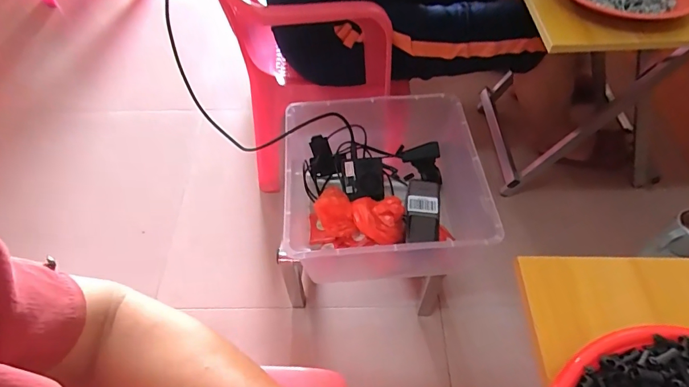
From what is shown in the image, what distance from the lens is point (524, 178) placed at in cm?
101.3

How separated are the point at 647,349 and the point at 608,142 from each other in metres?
0.93

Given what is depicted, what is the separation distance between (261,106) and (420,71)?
321 millimetres

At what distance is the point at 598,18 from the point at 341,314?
0.69m

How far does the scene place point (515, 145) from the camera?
124.9 cm

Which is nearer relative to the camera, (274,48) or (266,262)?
(274,48)

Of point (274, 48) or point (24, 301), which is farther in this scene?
point (274, 48)

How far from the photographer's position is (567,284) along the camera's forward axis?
38.0 cm

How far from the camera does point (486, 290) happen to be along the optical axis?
92.1 centimetres

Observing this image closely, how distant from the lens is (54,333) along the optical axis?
279 millimetres

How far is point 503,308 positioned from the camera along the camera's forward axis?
854 mm

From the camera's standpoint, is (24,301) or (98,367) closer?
(24,301)

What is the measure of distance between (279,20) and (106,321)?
0.50 metres

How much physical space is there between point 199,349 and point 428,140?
1.997 ft

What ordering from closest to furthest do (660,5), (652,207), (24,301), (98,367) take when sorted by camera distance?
(24,301) → (98,367) → (660,5) → (652,207)

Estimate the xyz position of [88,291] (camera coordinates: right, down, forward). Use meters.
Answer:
(-0.194, 0.075, 0.323)

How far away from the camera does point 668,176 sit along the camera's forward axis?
1.02m

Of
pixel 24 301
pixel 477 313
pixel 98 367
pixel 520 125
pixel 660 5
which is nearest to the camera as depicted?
pixel 24 301

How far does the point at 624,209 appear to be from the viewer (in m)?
1.07

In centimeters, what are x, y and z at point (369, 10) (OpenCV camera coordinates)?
(4.1, -29.3, 68.2)

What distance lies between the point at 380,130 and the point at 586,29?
0.35 m

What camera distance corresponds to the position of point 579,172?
1.09 meters

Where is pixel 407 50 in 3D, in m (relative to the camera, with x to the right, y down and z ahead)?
(0.113, -0.254, 0.757)
